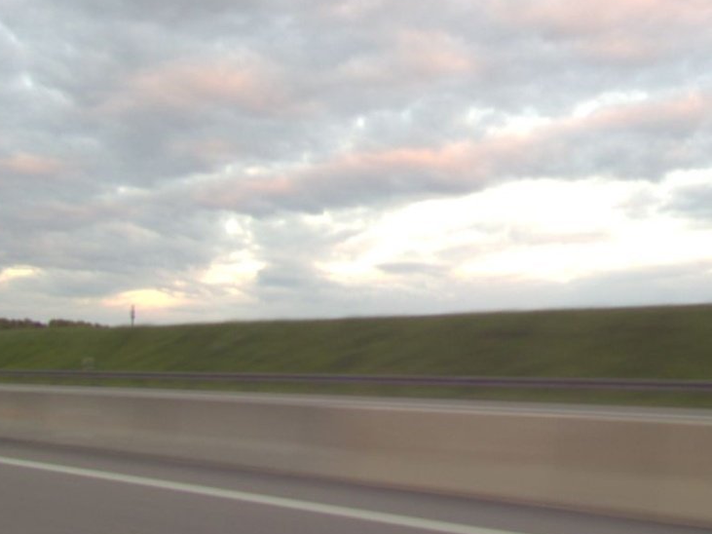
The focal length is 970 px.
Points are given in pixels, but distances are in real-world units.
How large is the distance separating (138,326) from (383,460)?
51445 millimetres

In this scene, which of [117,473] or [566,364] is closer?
[117,473]

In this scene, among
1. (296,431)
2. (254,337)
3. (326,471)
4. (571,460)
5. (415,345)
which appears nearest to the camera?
(571,460)

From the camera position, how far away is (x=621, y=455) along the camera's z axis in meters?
8.25

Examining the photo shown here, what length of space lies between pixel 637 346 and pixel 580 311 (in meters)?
4.71

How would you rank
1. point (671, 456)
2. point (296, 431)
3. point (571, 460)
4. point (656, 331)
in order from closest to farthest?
1. point (671, 456)
2. point (571, 460)
3. point (296, 431)
4. point (656, 331)

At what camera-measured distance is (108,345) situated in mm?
59308

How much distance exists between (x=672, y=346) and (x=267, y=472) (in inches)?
964

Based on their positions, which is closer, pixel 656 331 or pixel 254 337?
pixel 656 331

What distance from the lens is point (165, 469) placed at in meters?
11.9

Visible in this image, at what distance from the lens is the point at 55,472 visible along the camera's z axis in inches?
471

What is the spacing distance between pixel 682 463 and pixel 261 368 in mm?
38731

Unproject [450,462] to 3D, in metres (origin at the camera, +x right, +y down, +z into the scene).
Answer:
(0.94, 1.87, 9.43)

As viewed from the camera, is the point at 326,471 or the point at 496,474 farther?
the point at 326,471

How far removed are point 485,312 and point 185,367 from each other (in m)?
17.1

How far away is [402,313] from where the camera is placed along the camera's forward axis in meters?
44.4

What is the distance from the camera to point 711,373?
3031 cm

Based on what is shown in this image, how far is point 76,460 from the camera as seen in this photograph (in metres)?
13.3

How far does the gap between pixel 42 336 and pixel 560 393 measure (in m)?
44.0

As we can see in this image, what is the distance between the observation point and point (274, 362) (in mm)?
45914

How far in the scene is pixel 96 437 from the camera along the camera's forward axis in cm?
1403

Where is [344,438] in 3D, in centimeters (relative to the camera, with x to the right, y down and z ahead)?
(-12, 183, 1062)

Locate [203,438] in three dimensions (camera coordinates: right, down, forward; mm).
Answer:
(-1930, 2125, 12340)
